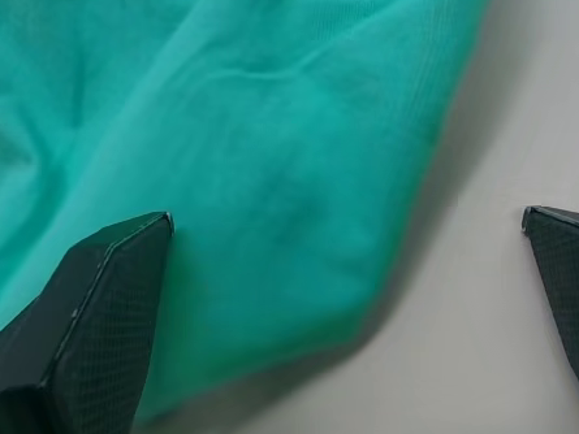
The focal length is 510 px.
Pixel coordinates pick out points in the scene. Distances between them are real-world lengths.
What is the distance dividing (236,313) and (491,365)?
51 millimetres

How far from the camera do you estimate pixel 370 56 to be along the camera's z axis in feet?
0.327

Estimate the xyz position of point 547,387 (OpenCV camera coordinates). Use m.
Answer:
(0.048, 0.032, 0.096)

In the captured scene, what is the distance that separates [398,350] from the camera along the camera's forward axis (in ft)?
0.368

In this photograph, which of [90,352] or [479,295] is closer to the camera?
[90,352]

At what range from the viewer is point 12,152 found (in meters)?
0.131

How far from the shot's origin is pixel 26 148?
12.9cm

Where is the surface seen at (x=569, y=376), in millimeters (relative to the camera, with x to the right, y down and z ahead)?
(52, 30, 96)

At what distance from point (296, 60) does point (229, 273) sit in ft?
0.149

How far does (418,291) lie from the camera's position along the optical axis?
115mm

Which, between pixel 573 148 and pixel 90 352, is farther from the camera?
pixel 573 148

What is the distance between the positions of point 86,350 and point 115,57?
9.1 cm

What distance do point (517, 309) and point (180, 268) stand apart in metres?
0.068

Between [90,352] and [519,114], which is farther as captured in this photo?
[519,114]

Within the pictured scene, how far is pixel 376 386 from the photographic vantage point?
4.38 inches

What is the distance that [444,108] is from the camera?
100 mm

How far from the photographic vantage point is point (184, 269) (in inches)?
3.92

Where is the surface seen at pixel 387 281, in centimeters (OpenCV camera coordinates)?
(2.2, 1.5, 11.8)

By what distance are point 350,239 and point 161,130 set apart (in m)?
0.044

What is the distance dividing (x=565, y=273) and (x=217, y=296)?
6.2 cm

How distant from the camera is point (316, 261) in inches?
3.89
